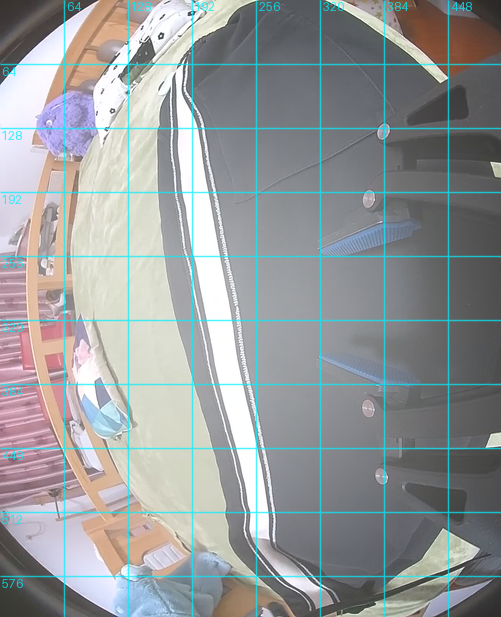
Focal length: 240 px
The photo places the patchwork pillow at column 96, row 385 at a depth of forty-seven centimetres.
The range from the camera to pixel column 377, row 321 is thirteen centimetres.
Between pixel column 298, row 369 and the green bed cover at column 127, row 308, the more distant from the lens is the green bed cover at column 127, row 308.
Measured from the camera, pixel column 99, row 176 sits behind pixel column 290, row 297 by forty-one centimetres.
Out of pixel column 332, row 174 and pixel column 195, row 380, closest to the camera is pixel column 332, row 174.
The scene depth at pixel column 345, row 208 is fourteen centimetres.
